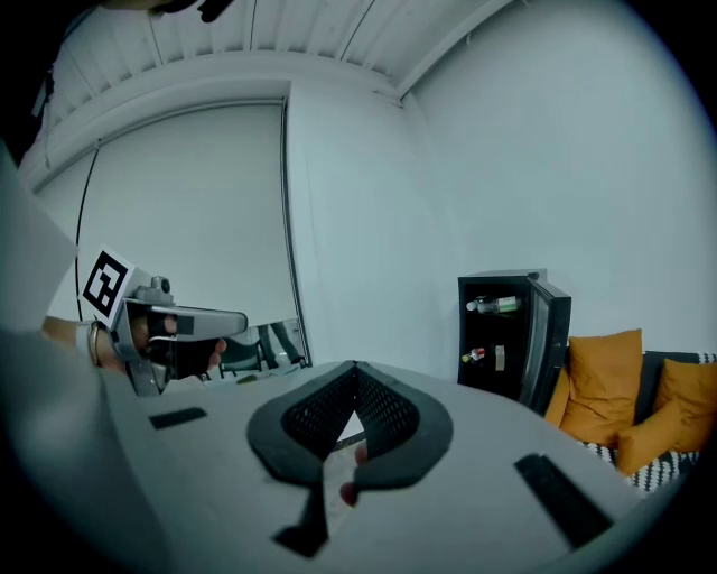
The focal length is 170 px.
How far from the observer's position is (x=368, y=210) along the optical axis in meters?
0.976

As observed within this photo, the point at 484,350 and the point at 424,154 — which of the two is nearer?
the point at 484,350

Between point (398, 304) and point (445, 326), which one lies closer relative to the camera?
point (398, 304)

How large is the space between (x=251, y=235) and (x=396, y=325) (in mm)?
1031

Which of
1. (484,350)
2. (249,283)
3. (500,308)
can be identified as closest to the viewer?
(500,308)

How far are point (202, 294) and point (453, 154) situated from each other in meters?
1.852

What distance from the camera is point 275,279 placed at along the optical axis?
923 millimetres

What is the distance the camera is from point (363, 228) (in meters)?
0.960

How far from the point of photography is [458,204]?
3.348 ft

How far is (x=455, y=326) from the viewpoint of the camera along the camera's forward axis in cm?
114.2

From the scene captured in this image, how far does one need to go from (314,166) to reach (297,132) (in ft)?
0.881

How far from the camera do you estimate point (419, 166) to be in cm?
118.5

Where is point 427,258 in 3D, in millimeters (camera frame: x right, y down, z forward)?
(501, -168, 1176)

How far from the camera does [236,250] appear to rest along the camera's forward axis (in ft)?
2.715

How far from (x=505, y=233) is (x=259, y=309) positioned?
59.31 inches

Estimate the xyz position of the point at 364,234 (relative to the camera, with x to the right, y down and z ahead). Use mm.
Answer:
(35, -272, 963)

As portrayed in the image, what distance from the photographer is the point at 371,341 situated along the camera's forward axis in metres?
0.967

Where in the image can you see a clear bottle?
(494, 303)
